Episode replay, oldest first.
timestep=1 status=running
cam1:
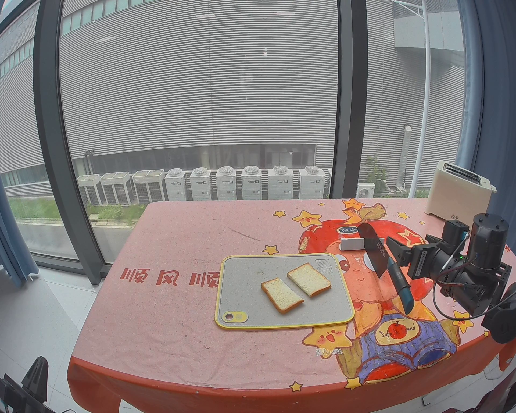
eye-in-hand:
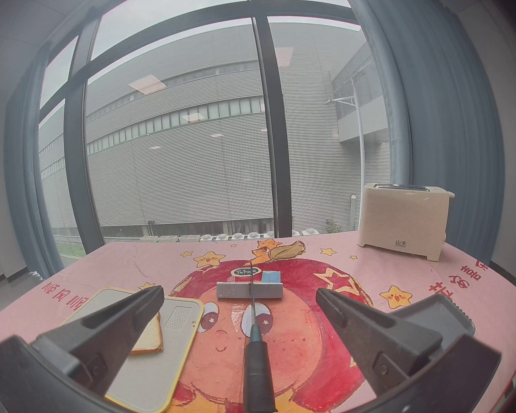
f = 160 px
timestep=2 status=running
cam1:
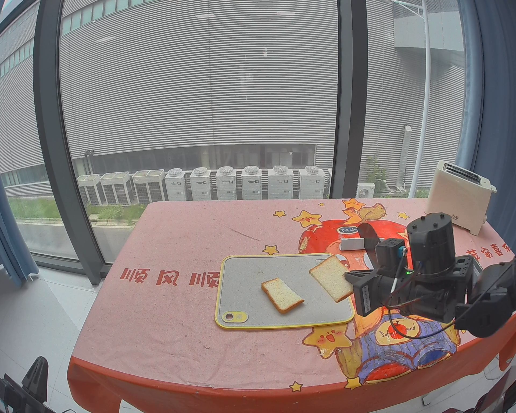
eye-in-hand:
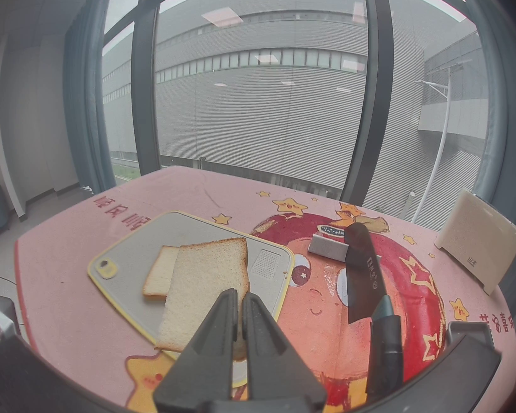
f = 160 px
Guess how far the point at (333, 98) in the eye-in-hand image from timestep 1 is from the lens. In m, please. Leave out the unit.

0.726

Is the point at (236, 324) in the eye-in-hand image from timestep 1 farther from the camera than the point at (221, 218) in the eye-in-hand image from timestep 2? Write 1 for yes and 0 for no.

0

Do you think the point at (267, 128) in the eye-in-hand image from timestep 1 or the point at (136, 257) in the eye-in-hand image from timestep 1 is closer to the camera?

point at (136, 257) in the eye-in-hand image from timestep 1

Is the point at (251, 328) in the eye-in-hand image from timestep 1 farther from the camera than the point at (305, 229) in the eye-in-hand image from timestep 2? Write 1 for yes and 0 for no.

0

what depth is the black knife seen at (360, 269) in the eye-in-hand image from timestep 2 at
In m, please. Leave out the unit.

0.179

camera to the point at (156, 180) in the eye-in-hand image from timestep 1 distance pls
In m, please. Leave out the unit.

0.885

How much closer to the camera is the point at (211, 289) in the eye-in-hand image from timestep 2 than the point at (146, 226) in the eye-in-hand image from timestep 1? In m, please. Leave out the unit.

0.869

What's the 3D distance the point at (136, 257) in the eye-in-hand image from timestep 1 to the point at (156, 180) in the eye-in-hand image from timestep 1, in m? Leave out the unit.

0.635

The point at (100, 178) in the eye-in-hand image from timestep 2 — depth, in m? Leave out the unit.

1.262

